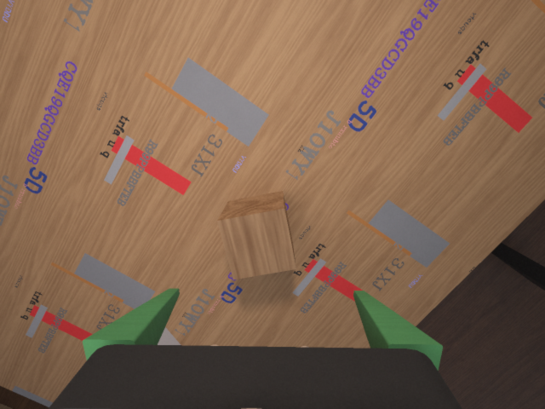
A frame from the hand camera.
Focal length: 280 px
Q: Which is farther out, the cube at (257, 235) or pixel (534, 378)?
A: pixel (534, 378)
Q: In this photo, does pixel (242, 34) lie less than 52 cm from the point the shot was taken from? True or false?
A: true
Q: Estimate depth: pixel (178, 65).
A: 26.8 cm
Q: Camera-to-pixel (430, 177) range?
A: 29.8 cm
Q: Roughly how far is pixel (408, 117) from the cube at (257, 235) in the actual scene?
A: 19.0 cm
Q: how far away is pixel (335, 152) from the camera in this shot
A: 29.1 cm
